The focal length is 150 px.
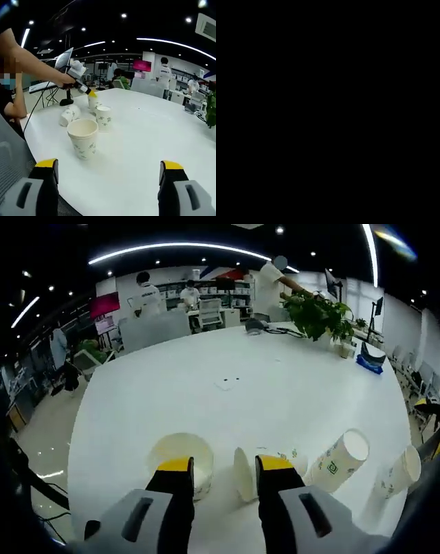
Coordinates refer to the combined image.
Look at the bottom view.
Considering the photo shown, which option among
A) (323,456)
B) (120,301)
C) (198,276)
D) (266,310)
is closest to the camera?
(323,456)

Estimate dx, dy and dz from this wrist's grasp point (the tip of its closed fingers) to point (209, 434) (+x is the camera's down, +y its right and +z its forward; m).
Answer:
(0.034, -0.023, 0.132)

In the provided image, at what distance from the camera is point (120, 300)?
2846mm

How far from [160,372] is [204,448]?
403 mm

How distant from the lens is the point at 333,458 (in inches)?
5.24

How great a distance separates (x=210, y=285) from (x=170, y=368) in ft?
17.613

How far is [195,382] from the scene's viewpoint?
405mm

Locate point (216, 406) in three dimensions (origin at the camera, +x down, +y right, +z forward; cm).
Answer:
(3.9, -1.5, 32.0)

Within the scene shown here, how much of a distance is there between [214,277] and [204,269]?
504 millimetres

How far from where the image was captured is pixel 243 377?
418 mm

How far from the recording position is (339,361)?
512 millimetres

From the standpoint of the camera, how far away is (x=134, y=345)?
712 millimetres

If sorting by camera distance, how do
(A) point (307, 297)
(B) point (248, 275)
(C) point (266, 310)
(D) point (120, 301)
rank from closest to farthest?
1. (A) point (307, 297)
2. (C) point (266, 310)
3. (D) point (120, 301)
4. (B) point (248, 275)

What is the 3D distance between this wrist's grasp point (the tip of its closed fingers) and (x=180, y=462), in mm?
43

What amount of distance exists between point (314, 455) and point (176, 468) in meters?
0.231

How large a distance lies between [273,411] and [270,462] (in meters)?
0.227

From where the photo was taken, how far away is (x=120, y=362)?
23.85 inches

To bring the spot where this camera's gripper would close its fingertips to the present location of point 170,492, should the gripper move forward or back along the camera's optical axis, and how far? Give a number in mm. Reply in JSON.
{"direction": "back", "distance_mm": 66}

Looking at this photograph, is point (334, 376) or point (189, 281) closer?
point (334, 376)

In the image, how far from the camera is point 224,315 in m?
2.780

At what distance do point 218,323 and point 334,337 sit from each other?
253.0 cm

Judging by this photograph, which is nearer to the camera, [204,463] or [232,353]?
[204,463]

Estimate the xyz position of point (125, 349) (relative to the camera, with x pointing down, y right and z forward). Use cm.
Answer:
(-23.4, -57.2, 69.1)

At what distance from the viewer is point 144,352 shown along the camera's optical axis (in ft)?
2.244

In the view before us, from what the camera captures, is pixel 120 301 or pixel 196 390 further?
pixel 120 301

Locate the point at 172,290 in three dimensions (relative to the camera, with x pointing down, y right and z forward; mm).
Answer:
(-3223, -1660, 3756)

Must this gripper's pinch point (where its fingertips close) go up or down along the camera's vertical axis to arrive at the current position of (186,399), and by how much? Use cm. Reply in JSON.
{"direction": "up", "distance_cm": 2.4}
